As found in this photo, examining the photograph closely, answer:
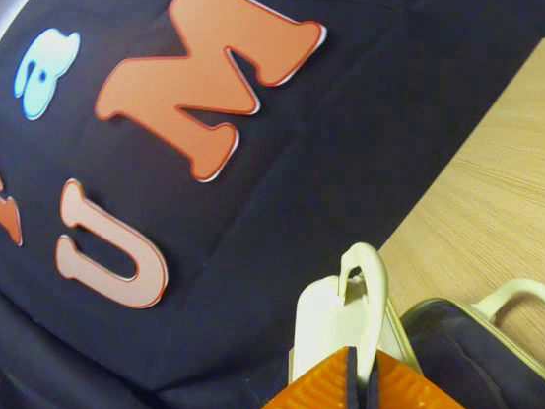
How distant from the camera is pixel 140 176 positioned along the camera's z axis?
0.64 m

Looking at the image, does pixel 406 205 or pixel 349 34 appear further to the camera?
pixel 406 205

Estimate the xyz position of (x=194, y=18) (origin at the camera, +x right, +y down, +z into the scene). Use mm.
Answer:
(-183, -406, 509)

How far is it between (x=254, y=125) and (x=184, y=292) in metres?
0.48

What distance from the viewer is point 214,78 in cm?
56.4

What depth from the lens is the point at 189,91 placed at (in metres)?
0.57

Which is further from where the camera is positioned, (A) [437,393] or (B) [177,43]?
(B) [177,43]

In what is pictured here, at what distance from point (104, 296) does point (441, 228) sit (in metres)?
0.85

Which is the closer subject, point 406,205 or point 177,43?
point 177,43

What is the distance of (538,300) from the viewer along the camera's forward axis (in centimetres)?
25.2

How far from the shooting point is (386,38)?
1.695 ft

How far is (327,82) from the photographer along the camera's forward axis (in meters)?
0.56

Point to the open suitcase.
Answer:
[420, 327]

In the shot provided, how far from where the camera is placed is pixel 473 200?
0.49m

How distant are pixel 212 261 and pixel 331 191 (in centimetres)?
32.5

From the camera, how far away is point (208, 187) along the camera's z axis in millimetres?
644

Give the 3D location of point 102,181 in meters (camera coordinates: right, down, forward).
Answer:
(-0.390, -0.059, 0.641)

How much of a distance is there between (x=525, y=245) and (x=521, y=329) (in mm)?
140
